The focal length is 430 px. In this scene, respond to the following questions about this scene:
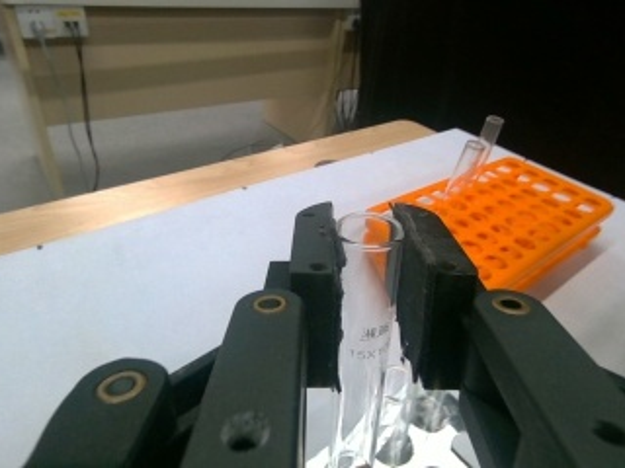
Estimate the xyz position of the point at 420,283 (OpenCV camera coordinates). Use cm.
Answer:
(2.1, 1.0, 8.3)

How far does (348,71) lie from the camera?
1.860 meters

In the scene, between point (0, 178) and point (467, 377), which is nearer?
point (467, 377)

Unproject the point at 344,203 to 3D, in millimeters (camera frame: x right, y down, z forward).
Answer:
(35, -33, 461)

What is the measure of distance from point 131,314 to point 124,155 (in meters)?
1.799

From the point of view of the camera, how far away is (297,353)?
0.206 feet

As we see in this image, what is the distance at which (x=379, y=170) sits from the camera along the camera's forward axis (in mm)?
534

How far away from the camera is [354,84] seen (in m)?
1.872

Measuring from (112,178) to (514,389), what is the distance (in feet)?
6.182

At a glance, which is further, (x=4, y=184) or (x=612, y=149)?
(x=4, y=184)

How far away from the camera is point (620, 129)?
3.270 feet

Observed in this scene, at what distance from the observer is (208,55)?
1.553 metres

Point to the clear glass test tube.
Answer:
(366,322)

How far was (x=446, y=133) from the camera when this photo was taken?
66.2cm

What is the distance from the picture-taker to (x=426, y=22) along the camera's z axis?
4.481 feet

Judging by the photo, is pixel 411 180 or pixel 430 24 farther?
pixel 430 24

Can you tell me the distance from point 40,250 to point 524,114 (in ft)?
4.032

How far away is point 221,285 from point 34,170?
185.9cm
